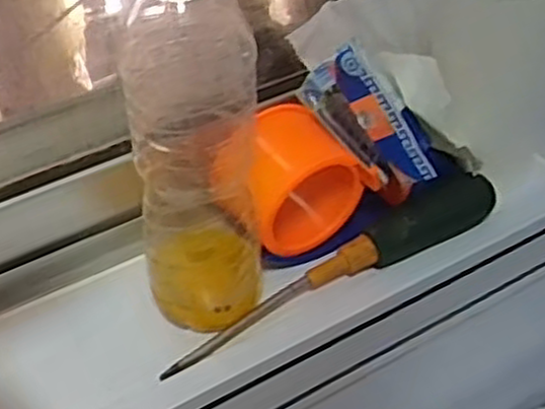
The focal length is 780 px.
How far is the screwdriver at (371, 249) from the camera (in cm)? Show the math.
Edge pixels: (160, 374), (493, 207)
Actual size across the view ≈ 21.3 cm
Size in pixels = √((493 − 160)² + (374 − 207)²) = 373 px
Distance = focal length × actual size / size in pixels = 780 × 21.3 / 373 = 44.5 cm
